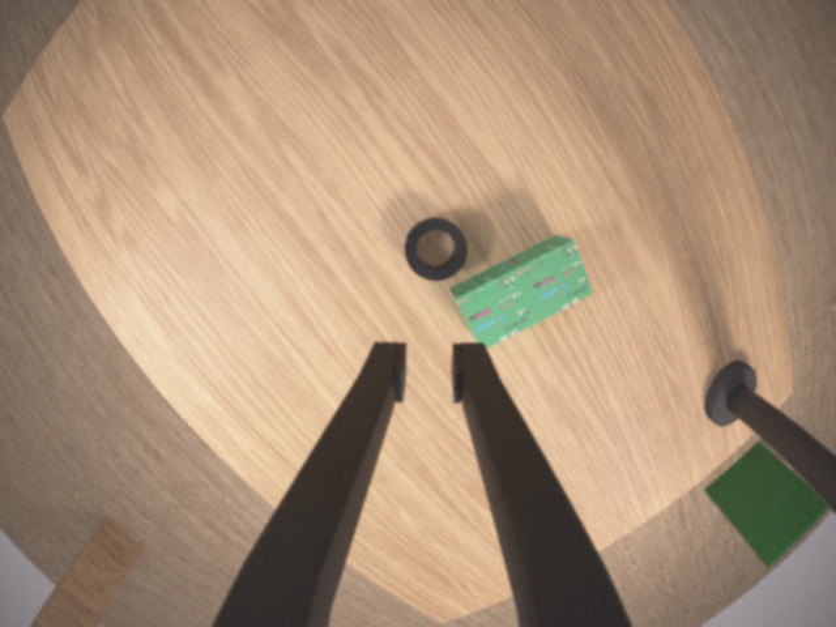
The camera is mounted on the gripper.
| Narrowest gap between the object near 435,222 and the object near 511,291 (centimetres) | 1.2 |
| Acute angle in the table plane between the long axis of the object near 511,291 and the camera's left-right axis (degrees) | 27 |
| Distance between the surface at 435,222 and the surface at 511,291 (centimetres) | 8.1 |
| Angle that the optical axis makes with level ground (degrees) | 73 |
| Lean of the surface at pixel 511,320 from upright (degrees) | 90 |
